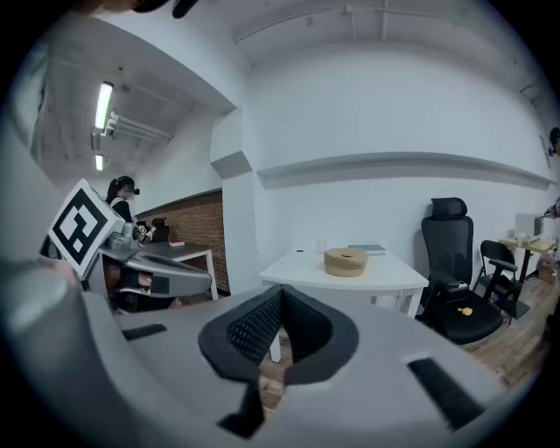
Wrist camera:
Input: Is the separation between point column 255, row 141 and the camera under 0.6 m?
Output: no
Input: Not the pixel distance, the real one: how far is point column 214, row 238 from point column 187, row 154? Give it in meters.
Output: Around 1.44 m, point to point.
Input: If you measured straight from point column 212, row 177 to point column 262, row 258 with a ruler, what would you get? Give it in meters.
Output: About 1.14 m apart.
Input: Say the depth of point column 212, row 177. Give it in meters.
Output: Depth: 1.47 m.
